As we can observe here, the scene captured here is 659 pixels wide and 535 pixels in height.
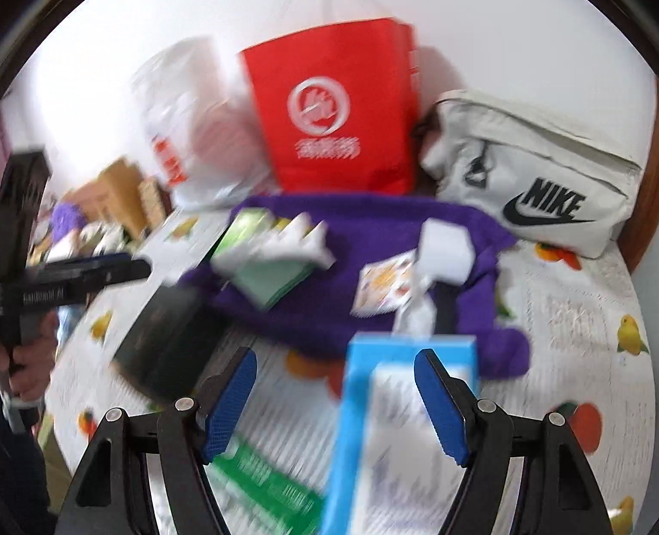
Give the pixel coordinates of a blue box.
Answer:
(399, 441)

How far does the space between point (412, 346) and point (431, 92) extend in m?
0.395

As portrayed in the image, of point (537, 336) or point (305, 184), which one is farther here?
point (305, 184)

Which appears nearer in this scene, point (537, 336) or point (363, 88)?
point (537, 336)

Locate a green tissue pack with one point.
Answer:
(245,231)

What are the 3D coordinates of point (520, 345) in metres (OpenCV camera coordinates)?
(0.168, 0.066, 0.180)

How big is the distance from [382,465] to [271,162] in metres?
0.457

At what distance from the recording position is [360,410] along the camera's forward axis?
142 mm

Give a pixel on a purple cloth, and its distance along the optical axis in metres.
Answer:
(330, 300), 0.274 metres

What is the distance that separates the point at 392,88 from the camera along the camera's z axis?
257mm

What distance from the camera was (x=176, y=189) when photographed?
0.436m

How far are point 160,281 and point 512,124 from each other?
0.536m

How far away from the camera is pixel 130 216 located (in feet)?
2.534

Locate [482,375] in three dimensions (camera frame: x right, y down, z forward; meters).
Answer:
(0.130, 0.091, 0.183)

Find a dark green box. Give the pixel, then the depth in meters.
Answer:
[167,339], 0.200 meters

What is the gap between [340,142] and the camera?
340 mm

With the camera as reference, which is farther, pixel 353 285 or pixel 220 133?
pixel 220 133

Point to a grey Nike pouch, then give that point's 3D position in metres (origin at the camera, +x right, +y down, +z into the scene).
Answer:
[532, 171], at (0.241, -0.119, 0.232)

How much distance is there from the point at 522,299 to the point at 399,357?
0.187m

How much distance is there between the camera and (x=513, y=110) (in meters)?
0.217

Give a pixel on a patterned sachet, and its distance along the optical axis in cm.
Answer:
(386, 283), 25.5 cm

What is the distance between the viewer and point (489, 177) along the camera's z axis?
0.270 m

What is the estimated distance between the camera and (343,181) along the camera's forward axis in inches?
15.17
